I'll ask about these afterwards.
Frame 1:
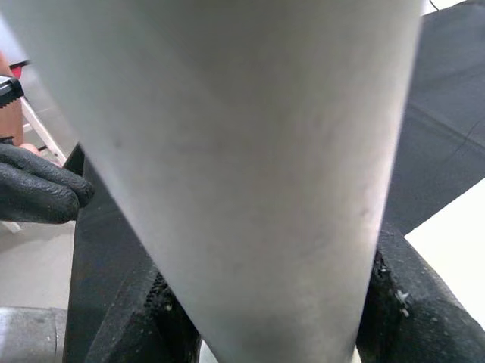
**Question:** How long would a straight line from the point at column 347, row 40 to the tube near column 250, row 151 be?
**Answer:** 0.017 meters.

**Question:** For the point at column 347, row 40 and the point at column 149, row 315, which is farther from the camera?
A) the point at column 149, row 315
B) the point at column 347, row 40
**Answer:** A

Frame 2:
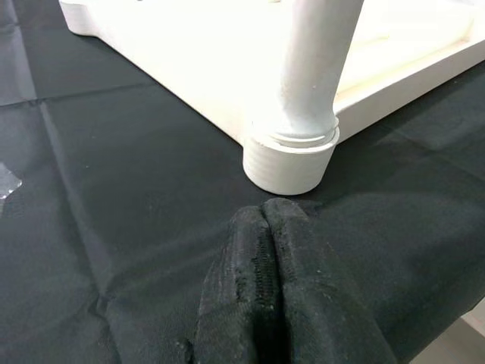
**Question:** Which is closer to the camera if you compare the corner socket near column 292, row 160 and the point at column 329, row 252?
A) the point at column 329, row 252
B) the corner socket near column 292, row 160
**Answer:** A

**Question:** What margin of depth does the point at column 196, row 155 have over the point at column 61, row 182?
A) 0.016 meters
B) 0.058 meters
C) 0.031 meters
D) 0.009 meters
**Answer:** C

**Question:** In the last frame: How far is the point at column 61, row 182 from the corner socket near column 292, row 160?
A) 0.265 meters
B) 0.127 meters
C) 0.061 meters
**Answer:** B

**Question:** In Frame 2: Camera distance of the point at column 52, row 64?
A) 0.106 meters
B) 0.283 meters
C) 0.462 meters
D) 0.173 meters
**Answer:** B

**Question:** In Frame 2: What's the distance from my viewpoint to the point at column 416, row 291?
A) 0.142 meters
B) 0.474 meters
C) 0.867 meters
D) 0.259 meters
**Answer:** A

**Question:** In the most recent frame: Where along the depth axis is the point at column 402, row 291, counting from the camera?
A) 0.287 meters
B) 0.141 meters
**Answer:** B

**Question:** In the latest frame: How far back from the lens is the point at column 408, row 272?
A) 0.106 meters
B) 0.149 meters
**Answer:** B

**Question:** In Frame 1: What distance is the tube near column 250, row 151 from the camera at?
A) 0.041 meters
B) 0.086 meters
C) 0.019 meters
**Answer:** A

